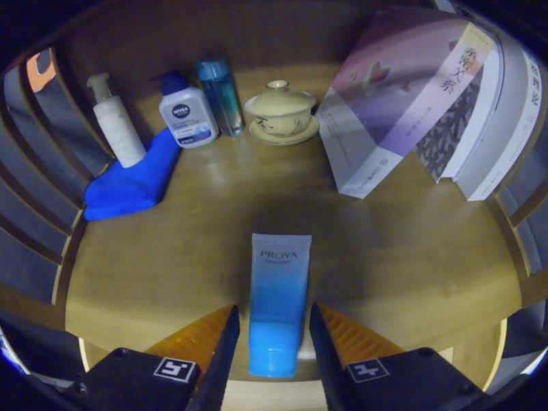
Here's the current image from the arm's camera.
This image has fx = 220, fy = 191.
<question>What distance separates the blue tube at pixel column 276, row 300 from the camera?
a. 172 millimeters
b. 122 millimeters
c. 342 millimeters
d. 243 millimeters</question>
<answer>b. 122 millimeters</answer>
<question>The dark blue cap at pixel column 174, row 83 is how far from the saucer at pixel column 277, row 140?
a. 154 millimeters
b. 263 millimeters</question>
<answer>a. 154 millimeters</answer>
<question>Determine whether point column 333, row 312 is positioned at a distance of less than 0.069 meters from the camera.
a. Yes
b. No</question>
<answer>b. No</answer>
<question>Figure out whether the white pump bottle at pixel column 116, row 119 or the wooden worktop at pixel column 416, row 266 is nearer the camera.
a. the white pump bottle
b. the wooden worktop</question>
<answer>b. the wooden worktop</answer>
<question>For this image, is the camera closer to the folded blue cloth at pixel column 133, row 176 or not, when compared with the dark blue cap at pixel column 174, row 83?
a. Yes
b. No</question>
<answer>b. No</answer>
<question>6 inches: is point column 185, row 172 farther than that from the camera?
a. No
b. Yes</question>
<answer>b. Yes</answer>
